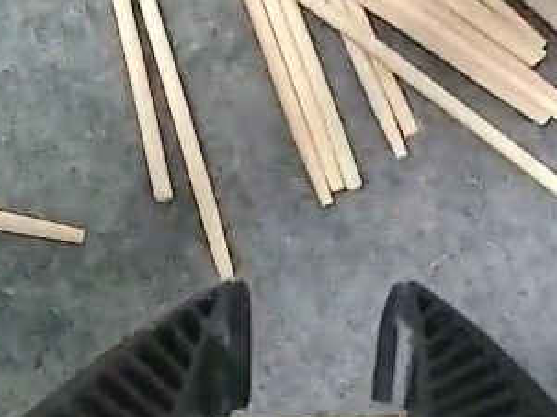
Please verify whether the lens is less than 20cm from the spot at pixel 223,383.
yes
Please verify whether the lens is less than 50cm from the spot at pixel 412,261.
yes
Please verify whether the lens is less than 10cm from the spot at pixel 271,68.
no
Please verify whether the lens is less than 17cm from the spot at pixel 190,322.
yes
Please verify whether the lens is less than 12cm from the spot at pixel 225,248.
no
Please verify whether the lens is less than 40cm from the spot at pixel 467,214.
yes
